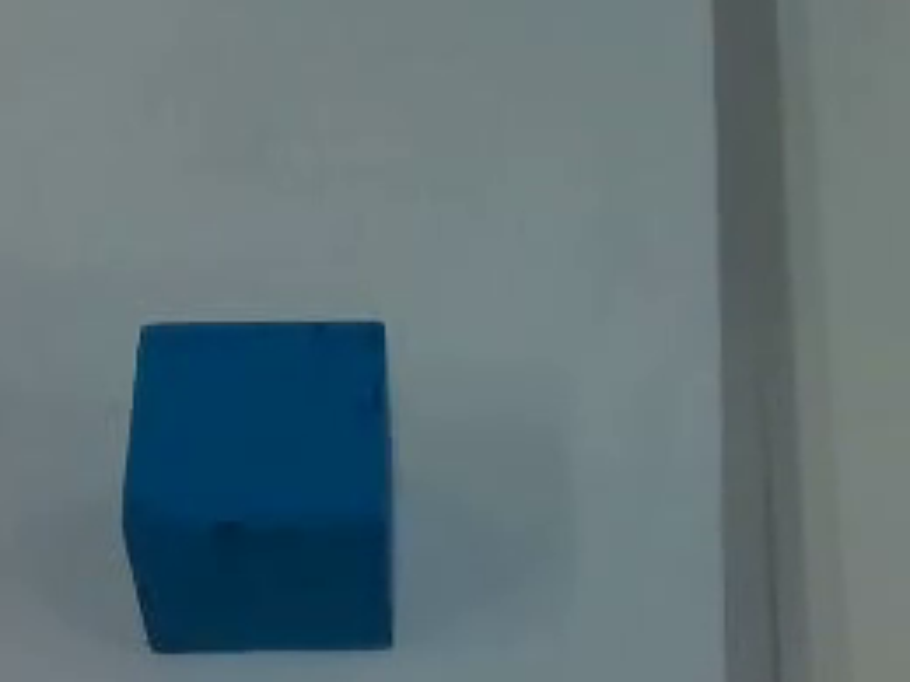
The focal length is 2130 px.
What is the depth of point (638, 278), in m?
0.490
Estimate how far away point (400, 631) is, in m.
0.433
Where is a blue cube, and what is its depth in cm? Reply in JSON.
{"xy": [264, 484], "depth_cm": 39.3}
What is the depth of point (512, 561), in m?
0.443
